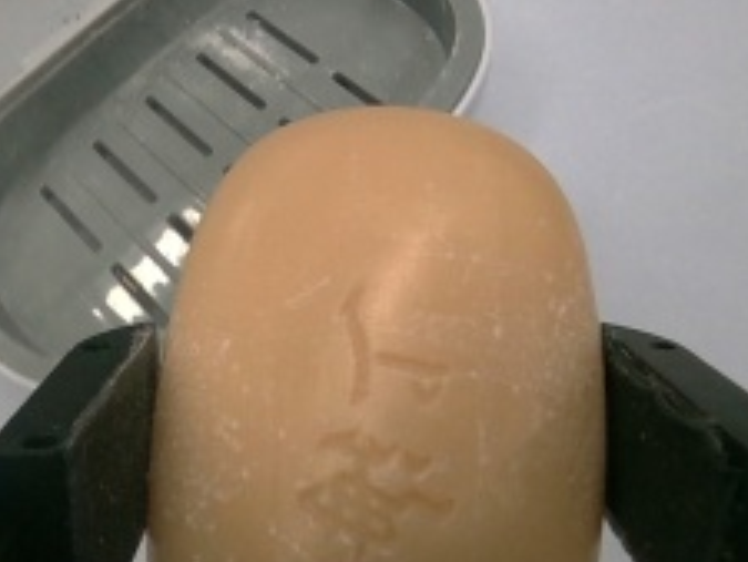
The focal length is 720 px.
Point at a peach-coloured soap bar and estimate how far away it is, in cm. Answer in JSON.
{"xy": [377, 480], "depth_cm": 7.9}
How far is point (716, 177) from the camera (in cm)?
18.9
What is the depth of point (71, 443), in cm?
7.3
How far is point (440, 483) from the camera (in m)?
0.080
